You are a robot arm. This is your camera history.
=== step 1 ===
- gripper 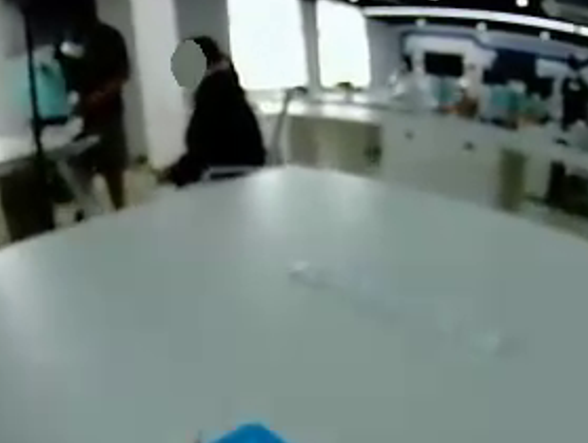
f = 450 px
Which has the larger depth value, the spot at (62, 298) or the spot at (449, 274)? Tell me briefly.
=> The spot at (449, 274), by depth.
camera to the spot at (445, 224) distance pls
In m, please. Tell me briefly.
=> Around 0.849 m.
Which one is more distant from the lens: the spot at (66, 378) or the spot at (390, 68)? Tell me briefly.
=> The spot at (390, 68).
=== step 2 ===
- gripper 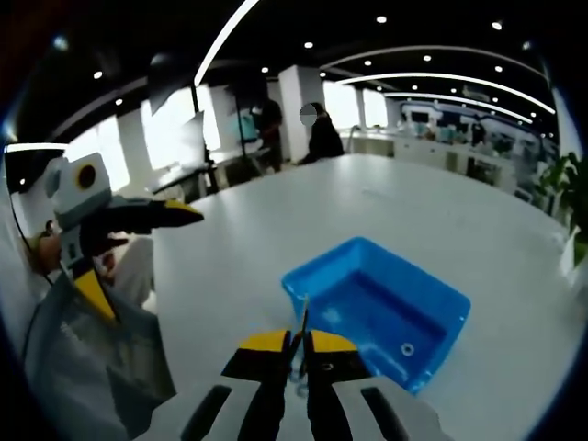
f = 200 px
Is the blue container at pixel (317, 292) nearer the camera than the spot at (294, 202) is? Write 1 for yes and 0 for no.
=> 1
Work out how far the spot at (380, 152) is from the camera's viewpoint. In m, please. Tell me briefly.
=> That's 2.780 m.
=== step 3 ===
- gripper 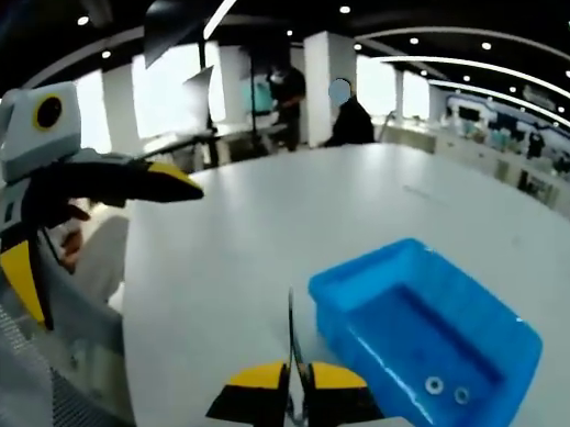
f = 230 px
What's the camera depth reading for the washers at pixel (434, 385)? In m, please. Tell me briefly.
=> I'd say 0.110 m.
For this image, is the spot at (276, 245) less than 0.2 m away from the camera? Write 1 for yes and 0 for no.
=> 0
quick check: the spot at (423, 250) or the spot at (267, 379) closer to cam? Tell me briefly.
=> The nearer one is the spot at (267, 379).
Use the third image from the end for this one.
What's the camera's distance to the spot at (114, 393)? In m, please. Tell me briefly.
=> Approximately 0.349 m.
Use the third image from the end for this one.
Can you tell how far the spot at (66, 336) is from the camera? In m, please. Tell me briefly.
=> Maybe 0.426 m.
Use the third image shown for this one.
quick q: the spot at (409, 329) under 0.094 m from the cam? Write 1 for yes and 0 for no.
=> 0
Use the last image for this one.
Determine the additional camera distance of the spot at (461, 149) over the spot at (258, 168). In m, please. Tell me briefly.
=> Roughly 1.262 m farther from the camera.
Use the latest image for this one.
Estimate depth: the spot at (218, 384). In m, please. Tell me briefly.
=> The spot at (218, 384) sits about 0.135 m away.
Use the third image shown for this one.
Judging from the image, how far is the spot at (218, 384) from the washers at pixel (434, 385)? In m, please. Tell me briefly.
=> Approximately 0.167 m.
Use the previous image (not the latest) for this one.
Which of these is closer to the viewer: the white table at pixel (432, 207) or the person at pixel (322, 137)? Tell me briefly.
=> The closer one is the white table.
